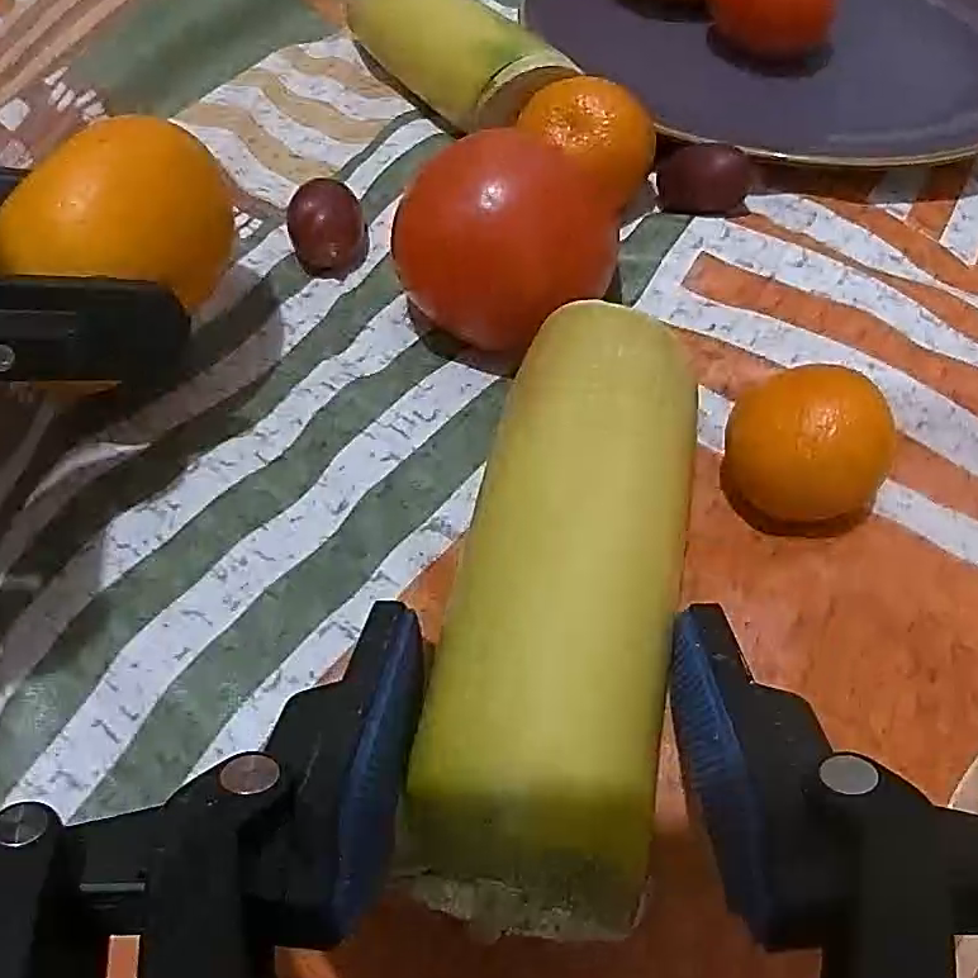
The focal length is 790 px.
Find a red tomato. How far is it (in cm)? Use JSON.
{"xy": [502, 229], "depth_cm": 15.4}
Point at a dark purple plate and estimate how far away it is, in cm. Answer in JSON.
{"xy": [931, 70], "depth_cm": 23.0}
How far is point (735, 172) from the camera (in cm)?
18.9
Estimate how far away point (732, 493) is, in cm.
15.4
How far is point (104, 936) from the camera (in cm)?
6.2
